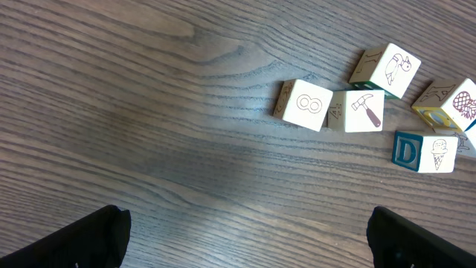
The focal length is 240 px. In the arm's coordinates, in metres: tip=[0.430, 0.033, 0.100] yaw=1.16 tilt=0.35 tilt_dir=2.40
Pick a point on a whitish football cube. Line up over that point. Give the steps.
Whitish football cube: at (305, 97)
Going straight down, the gripper lands at: (222, 158)
Gap right in the picture ≈ 0.057 m
Gap up in the picture ≈ 0.050 m
Picture right, in the arm's axes = (cos(yaw), sin(yaw)) = (cos(1.16), sin(1.16)) = (0.399, 0.917)
Picture up, in the arm's axes = (-sin(yaw), cos(yaw)) = (-0.917, 0.399)
Move = gap right × picture right + gap up × picture up = 0.057 × (0.399, 0.917) + 0.050 × (-0.917, 0.399) = (-0.023, 0.072) m
New position = tip + move = (0.430, 0.033) + (-0.023, 0.072) = (0.407, 0.105) m
Distance to move = √((-0.023)² + 0.072²) = 0.076 m
Lined up before the move (within 0.02 m)? 0.076 ≥ 0.02, so no
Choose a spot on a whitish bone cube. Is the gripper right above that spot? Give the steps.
Whitish bone cube: at (355, 107)
Going straight down, the gripper lands at: (222, 158)
Gap right in the picture ≈ 0.097 m
Gap up in the picture ≈ 0.043 m
Picture right, in the arm's axes = (cos(yaw), sin(yaw)) = (cos(1.16), sin(1.16)) = (0.399, 0.917)
Picture up, in the arm's axes = (-sin(yaw), cos(yaw)) = (-0.917, 0.399)
Move = gap right × picture right + gap up × picture up = 0.097 × (0.399, 0.917) + 0.043 × (-0.917, 0.399) = (-0.001, 0.106) m
New position = tip + move = (0.430, 0.033) + (-0.001, 0.106) = (0.429, 0.139) m
Distance to move = √((-0.001)² + 0.106²) = 0.106 m
Lined up (within 0.02 m)? 0.106 ≥ 0.02, so no
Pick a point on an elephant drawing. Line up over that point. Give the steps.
Elephant drawing: at (397, 63)
Going straight down, the gripper lands at: (222, 158)
Gap right in the picture ≈ 0.126 m
Gap up in the picture ≈ 0.076 m
Picture right, in the arm's axes = (cos(yaw), sin(yaw)) = (cos(1.16), sin(1.16)) = (0.399, 0.917)
Picture up, in the arm's axes = (-sin(yaw), cos(yaw)) = (-0.917, 0.399)
Move = gap right × picture right + gap up × picture up = 0.126 × (0.399, 0.917) + 0.076 × (-0.917, 0.399) = (-0.019, 0.146) m
New position = tip + move = (0.430, 0.033) + (-0.019, 0.146) = (0.411, 0.179) m
Distance to move = √((-0.019)² + 0.146²) = 0.147 m
Lined up before the move (within 0.02 m)? 0.147 ≥ 0.02, so no
